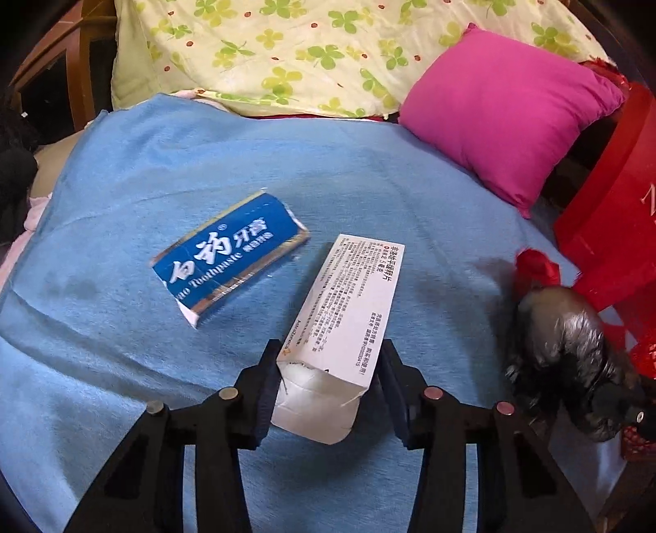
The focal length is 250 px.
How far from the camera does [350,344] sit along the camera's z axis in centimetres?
10.1

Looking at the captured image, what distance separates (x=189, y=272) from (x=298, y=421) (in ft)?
0.293

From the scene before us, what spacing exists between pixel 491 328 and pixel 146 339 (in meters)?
0.227

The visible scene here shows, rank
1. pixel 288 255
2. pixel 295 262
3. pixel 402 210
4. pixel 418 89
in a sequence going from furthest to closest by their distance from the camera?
pixel 418 89 → pixel 402 210 → pixel 295 262 → pixel 288 255

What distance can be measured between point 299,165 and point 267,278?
0.167 metres

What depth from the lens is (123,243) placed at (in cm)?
16.7

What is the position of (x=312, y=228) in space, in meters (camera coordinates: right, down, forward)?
(-0.010, -0.040, 0.191)

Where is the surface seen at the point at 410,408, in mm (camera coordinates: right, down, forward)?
(27, 42, 70)

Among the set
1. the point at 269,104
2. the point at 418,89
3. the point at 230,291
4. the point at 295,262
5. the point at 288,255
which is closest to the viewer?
the point at 230,291

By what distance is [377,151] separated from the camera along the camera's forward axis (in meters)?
0.315

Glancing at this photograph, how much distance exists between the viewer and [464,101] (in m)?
0.281

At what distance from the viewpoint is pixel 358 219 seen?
202 millimetres

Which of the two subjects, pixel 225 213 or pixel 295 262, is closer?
pixel 225 213

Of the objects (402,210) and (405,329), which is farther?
(402,210)

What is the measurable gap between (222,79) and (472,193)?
0.587 m

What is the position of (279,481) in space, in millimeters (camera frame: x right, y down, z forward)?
(-21, 92, 85)

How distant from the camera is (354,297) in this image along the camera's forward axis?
0.392 feet

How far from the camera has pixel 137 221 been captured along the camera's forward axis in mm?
187

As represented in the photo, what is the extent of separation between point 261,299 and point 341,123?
0.407m

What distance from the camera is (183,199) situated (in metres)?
0.210

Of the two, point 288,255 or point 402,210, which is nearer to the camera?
point 288,255

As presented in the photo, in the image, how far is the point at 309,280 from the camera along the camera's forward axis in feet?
0.520

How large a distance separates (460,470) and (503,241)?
247mm
